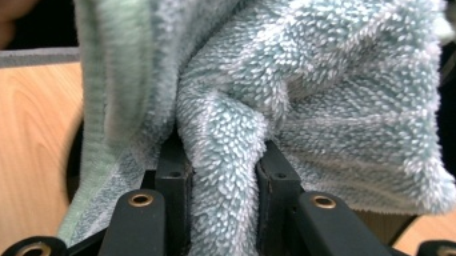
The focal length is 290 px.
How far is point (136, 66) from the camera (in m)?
0.081
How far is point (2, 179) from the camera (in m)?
0.241
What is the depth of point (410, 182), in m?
0.084
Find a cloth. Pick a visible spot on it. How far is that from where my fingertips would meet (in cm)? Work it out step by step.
Where the fingertips would meet: pixel (214, 163), depth ≈ 11.2 cm
Cloth: pixel (282, 100), depth ≈ 8.6 cm
Ahead = object depth - fingertip depth = 8.6 - 11.2 = -2.6 cm
Right of the fingertips ≈ 1.8 cm
Down from the fingertips ≈ -2.0 cm
Total distance = √(ahead² + right² + down²) = √((-2.6)² + 1.8² + (-2.0)²) = 3.7 cm
